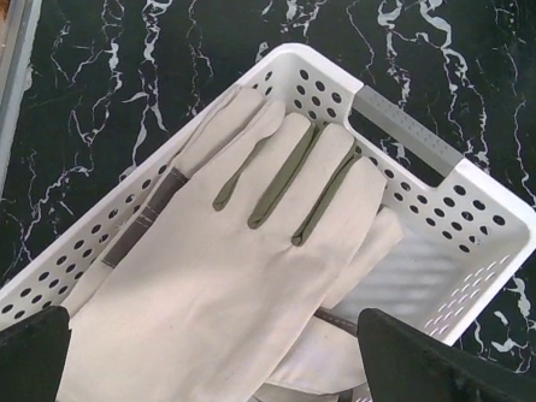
<question>What is the remaining forward travel for the fingers to reach the white slotted storage basket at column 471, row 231? Reply in plain English.</question>
<answer>Roughly 0.137 m ahead of the tips.</answer>
<question>Is the white slotted storage basket located at the right of the gripper, in this picture? Yes or no?</question>
<answer>Yes</answer>
